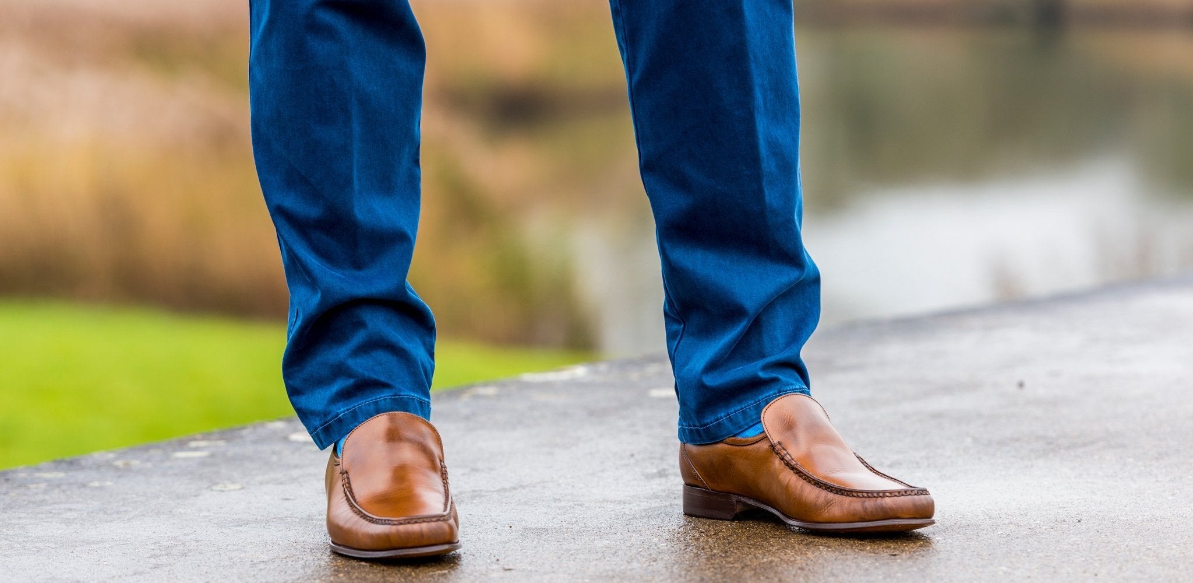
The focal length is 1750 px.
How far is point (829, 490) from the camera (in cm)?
148.6
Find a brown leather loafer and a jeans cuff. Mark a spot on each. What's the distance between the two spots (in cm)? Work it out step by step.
Brown leather loafer: at (800, 477), depth ≈ 150.4 cm
Jeans cuff: at (733, 421), depth ≈ 154.9 cm
Offset across the image ≈ 7.0 cm
Depth offset = 154.9 − 150.4 = 4.5 cm
Straight-line distance = √(offset across the image² + depth offset²) = √(7.0² + 4.5²) = 8.3 cm
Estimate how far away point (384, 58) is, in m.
1.524
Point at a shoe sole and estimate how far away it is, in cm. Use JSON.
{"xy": [743, 504], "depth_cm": 156.4}
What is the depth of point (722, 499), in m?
1.567
